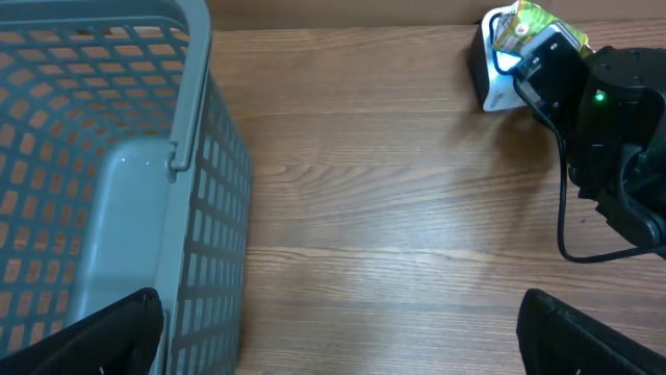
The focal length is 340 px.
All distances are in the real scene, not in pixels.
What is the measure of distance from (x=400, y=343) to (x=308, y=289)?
0.458 ft

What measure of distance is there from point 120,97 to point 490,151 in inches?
20.26

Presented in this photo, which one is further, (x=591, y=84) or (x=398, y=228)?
(x=398, y=228)

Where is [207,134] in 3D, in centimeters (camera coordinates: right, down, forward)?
(-11.5, -4.8, 30.2)

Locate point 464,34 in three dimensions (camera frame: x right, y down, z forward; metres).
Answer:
(0.217, -0.258, 0.565)

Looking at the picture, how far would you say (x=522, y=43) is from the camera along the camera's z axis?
0.391m

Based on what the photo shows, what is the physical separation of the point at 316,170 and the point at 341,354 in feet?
0.850

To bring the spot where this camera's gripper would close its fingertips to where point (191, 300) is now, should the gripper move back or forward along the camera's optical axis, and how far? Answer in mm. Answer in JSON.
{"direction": "forward", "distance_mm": 174}

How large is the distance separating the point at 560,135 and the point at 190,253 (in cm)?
41.5

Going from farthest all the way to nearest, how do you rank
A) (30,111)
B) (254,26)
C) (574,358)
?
(254,26) > (30,111) > (574,358)

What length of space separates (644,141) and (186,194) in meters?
0.355

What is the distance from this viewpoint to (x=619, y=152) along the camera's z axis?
290 mm

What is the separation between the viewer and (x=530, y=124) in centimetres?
51.1

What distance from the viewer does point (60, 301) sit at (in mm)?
439

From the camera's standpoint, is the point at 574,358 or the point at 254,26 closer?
the point at 574,358

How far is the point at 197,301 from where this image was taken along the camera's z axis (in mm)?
283

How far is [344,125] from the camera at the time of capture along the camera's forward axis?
0.534 metres

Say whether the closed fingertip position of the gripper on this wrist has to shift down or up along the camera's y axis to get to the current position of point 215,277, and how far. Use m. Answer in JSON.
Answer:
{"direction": "down", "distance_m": 0.055}

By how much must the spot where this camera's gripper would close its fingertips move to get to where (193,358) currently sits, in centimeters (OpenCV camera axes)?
(-11.7, 10.6, 18.1)

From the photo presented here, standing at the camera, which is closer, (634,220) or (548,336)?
(548,336)

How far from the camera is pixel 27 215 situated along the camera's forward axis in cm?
39.0

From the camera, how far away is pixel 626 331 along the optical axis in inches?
16.66

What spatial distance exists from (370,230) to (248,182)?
0.609ft

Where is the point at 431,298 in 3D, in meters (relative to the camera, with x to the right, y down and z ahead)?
(0.128, 0.147, 0.452)

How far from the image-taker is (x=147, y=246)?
1.607 feet

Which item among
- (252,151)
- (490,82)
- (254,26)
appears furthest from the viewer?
(254,26)

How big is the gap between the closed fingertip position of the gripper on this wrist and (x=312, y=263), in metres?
0.390
